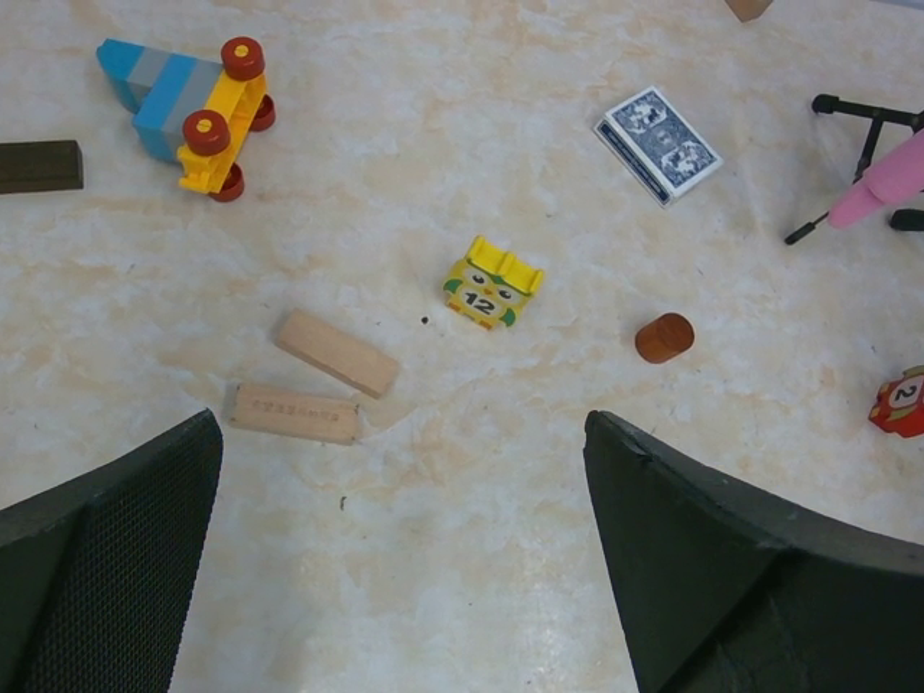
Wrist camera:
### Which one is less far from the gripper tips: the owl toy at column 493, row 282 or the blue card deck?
the owl toy

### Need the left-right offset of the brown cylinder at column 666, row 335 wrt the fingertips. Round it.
right: 7 in

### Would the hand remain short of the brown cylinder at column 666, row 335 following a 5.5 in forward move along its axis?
yes

